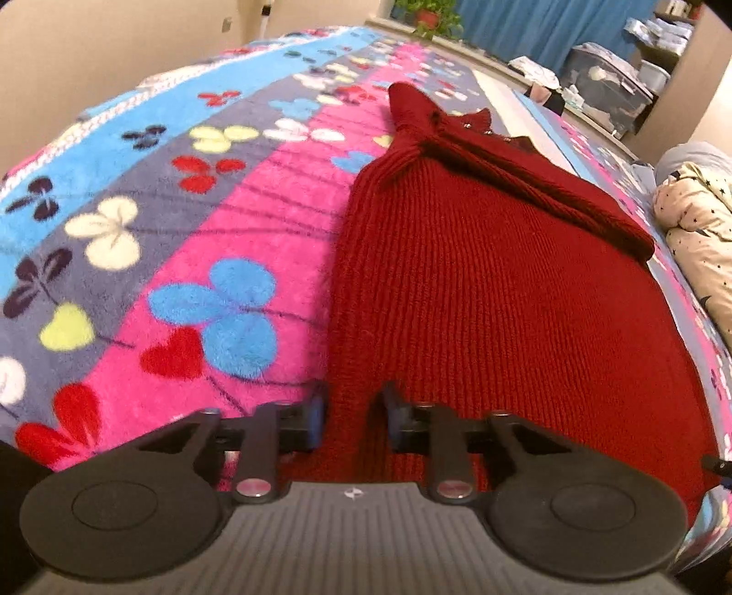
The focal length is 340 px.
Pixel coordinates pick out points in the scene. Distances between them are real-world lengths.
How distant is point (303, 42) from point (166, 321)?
830mm

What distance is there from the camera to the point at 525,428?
83 millimetres

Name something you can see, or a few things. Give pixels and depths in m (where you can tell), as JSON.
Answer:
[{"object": "storage bin", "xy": [608, 87], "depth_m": 1.360}, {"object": "bed blanket", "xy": [183, 229], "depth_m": 0.198}, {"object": "quilt", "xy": [695, 220]}]

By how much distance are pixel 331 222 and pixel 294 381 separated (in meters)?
0.124

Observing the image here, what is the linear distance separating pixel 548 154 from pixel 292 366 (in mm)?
750

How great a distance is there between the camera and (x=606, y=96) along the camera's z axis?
4.646 feet

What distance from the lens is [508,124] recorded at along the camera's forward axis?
665mm

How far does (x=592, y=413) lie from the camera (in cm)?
18.2

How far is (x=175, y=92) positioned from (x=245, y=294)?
1.129 ft

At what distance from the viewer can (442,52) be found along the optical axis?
151.4 centimetres

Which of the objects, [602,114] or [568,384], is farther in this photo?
[602,114]

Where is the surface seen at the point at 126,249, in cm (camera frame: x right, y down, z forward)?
(-14.2, -3.5, 17.5)

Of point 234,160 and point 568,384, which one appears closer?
point 568,384

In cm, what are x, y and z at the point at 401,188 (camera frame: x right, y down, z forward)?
(3.9, -10.0, 27.7)

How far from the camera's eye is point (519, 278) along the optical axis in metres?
0.254

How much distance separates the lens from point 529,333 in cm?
21.7

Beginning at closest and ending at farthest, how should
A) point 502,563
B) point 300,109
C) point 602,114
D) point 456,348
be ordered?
point 502,563
point 456,348
point 300,109
point 602,114

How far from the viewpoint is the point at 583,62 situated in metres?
1.461
